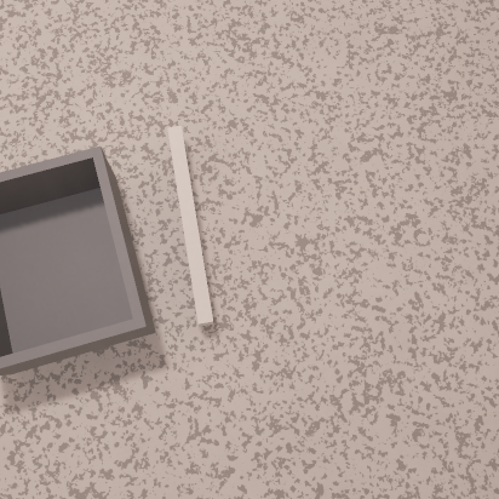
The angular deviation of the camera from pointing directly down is 12 deg.
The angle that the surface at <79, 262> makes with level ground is 0 deg.
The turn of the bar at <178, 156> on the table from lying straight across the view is 80 deg.
